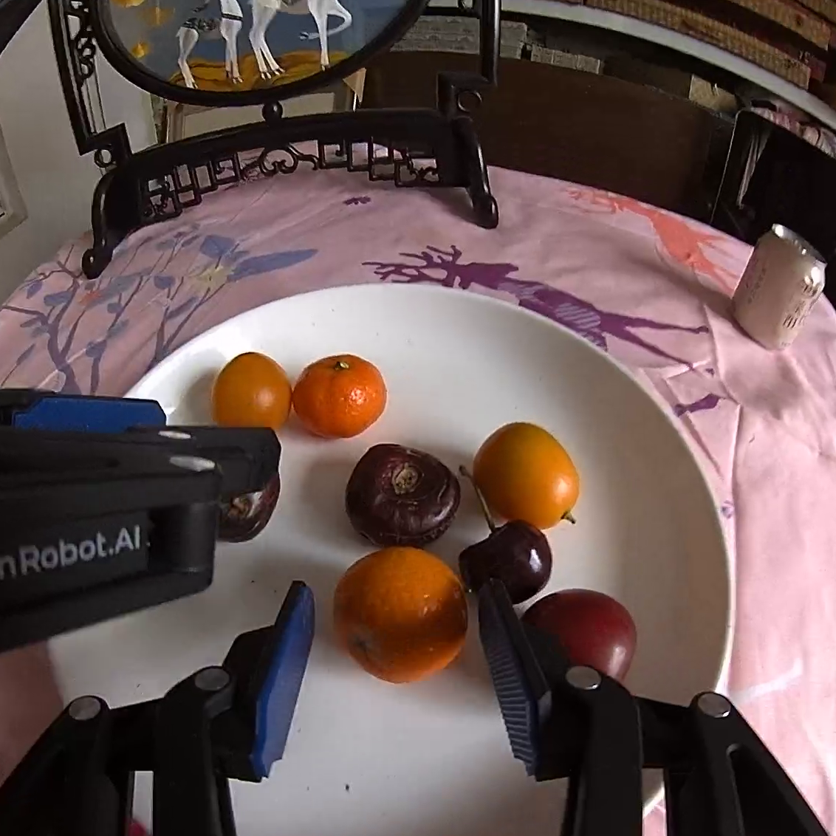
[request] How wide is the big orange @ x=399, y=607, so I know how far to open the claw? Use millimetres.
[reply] 37
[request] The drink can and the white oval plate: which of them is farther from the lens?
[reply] drink can
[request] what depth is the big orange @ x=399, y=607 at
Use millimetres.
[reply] 115
